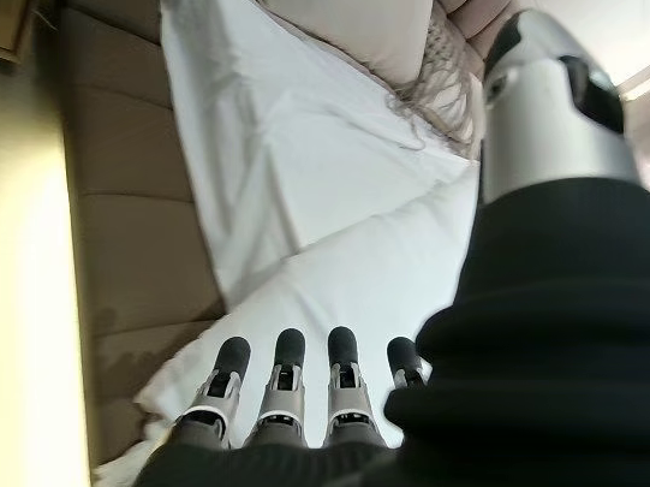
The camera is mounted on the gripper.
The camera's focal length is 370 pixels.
How far away from the viewer does pixel 64,94 sit? Tell me briefly. The camera depth at pixel 64,94 is 0.612 metres.
How far away from the viewer does pixel 448,205 sit? Tell me briefly. The camera depth at pixel 448,205 is 0.603 metres.
How far away from the viewer does pixel 262,318 sit? Tell me briefly. The camera depth at pixel 262,318 is 0.381 metres.
How far away from the viewer does pixel 279,64 sit? Tell me briefly. The camera depth at pixel 279,64 is 0.700 metres.
How far away from the viewer does pixel 552,76 sit? Tell me briefly. The camera depth at pixel 552,76 is 0.071 metres.
How far away from the viewer does pixel 637,73 sit? Tell me briefly. The camera depth at pixel 637,73 is 2.394 metres.
